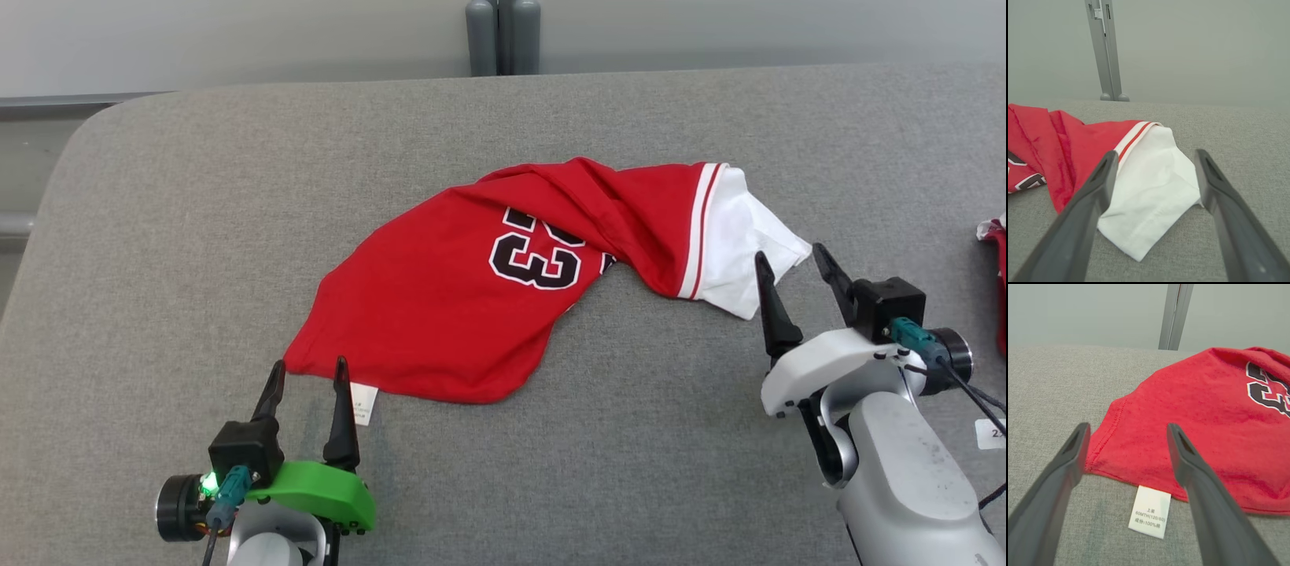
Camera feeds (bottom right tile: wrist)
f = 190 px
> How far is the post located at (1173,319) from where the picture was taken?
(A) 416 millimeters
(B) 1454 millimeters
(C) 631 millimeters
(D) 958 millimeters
(C)
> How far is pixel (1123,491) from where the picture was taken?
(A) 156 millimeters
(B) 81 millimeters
(A)
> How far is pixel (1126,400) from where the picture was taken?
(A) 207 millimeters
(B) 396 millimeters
(A)
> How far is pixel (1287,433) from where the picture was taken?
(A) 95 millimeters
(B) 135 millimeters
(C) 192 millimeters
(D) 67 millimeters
(C)
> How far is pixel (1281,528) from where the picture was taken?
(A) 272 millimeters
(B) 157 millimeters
(B)
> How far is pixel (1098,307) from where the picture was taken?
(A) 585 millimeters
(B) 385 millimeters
(A)
